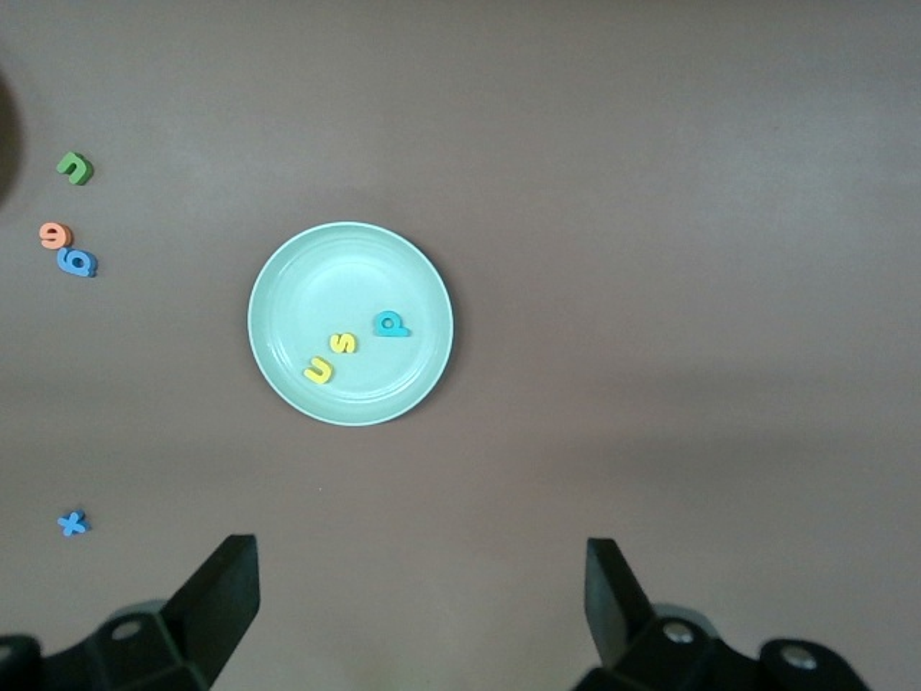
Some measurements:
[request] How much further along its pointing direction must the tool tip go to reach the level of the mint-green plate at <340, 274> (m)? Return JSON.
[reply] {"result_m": 0.398}
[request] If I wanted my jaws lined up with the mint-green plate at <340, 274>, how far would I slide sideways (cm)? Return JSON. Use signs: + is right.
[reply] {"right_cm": -10.7}
